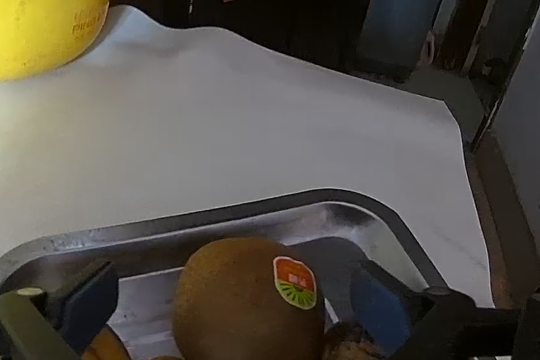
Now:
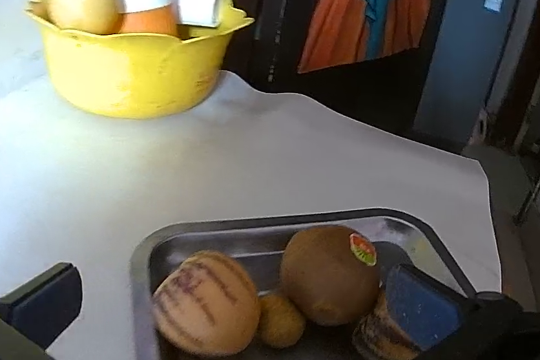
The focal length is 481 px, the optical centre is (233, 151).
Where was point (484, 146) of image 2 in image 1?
[433, 69]
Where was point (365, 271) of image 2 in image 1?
[300, 317]
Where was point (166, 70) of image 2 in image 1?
[26, 16]
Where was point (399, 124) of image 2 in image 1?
[340, 50]
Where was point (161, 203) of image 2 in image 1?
[23, 201]
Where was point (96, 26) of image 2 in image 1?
out of view
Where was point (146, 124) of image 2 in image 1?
[15, 87]
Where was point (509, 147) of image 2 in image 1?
[459, 69]
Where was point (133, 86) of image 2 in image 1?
out of view
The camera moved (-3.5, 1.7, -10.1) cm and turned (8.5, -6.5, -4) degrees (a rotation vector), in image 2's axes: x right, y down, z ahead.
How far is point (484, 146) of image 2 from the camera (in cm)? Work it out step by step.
Match in image 1: (433, 69)
Lens distortion: too large to triangulate
Estimated depth: about 206.6 cm
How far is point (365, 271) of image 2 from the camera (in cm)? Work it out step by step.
Match in image 1: (300, 317)
Lens distortion: too large to triangulate
Estimated depth: about 23.7 cm
